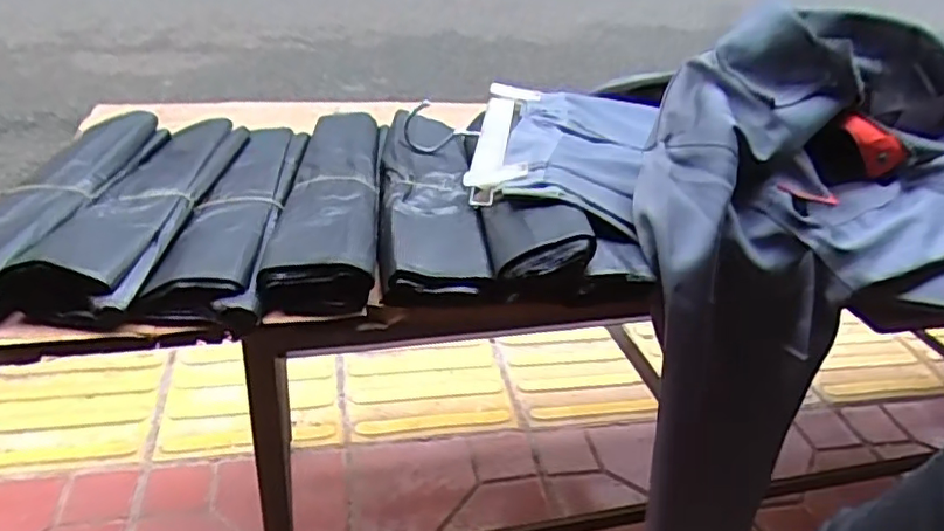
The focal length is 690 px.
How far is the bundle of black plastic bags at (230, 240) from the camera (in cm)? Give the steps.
Endpoints: (308, 135), (184, 322)
True span ~ 21.2 cm
Span in pixels = sqrt((308 - 184)**2 + (322 - 135)**2) = 224 px
Distance = focal length * true span / span in pixels = 690 * 21.2 / 224 = 65.3 cm
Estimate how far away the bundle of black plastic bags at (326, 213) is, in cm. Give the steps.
Endpoints: (330, 114), (316, 316)
True span ~ 19.4 cm
Span in pixels = sqrt((330 - 316)**2 + (316 - 114)**2) = 202 px
Distance = focal length * true span / span in pixels = 690 * 19.4 / 202 = 66.3 cm
